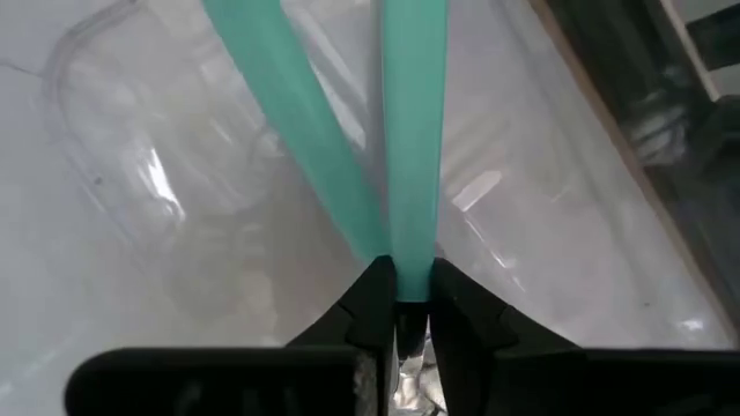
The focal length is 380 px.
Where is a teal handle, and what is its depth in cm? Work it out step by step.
Pixel: (250, 21)
Endpoints: (280, 134), (329, 109)
Span in the image = sqrt((329 - 280)**2 + (134 - 109)**2) = 55 px
Physical span ~ 1.6 cm
Distance = focal length * physical span / span in the image = 380 * 1.6 / 55 = 11.1 cm
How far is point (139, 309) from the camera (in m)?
0.117
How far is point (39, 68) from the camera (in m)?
0.106
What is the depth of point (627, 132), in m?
0.141
